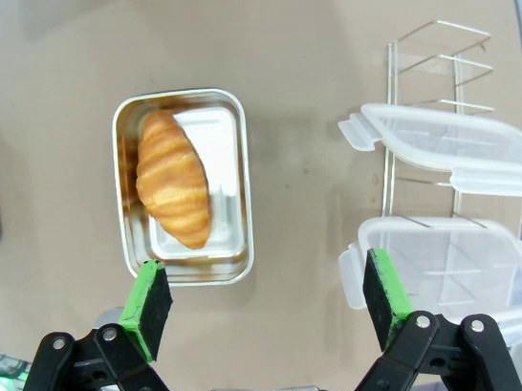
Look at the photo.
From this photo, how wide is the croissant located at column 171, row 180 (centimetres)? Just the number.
7
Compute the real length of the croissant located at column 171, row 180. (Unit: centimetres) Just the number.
13
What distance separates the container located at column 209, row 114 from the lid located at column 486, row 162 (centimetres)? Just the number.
27
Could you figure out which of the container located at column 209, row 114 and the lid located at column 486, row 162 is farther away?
container
